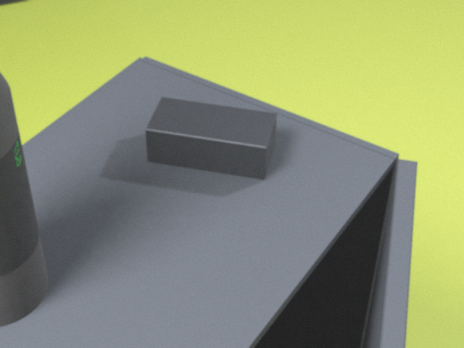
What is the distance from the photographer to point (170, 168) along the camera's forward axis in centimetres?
57.7

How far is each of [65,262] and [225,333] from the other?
0.368ft

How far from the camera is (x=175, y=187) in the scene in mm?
562

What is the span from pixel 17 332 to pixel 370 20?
4.751 feet

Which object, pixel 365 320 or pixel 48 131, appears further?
pixel 365 320

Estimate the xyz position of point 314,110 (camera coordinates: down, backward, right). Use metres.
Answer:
(-0.118, -1.541, 0.153)

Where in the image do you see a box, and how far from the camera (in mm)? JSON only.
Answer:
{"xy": [212, 138], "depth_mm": 555}

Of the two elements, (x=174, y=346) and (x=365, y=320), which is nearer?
(x=174, y=346)

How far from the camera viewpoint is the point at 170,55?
1.676 m

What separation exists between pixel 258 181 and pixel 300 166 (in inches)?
1.34

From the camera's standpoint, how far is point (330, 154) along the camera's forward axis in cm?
59.0

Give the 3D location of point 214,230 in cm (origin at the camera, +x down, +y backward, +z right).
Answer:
(3.7, -53.1, -1.1)

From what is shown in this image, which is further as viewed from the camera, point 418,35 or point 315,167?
point 418,35

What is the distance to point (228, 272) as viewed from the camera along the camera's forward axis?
1.655 ft

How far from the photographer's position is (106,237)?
52.5cm

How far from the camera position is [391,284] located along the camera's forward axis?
0.499 m

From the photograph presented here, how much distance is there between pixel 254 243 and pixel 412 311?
72.0 centimetres

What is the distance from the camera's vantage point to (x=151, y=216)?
540 millimetres
